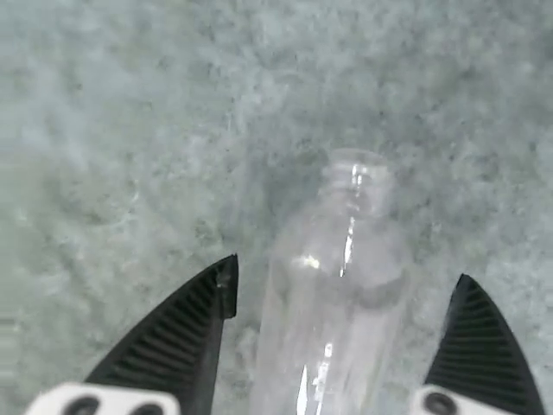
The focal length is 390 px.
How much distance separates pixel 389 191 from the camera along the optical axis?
137 mm

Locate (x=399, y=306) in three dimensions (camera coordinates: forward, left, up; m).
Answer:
(0.153, -0.045, -0.038)

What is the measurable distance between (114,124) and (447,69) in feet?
0.354

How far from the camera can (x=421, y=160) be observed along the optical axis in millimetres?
134

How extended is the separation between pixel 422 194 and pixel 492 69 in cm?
4.5

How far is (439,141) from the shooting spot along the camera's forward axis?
0.131 m

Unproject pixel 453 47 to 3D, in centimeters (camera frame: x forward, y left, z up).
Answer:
(12.1, -5.2, 5.0)

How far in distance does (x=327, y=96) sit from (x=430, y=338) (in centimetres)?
10.7

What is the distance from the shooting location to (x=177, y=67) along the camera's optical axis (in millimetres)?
122

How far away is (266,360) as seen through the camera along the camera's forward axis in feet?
0.498

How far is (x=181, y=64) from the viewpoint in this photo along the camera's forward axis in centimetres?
12.1

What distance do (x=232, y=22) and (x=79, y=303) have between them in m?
0.117

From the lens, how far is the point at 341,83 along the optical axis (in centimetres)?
12.4

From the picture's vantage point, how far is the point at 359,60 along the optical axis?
122 mm

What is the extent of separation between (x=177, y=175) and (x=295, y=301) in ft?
0.198

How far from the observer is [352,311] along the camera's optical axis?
0.457ft

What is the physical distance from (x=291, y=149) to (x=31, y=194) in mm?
91

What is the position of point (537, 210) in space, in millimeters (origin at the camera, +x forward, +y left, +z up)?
(142, -92, -1)
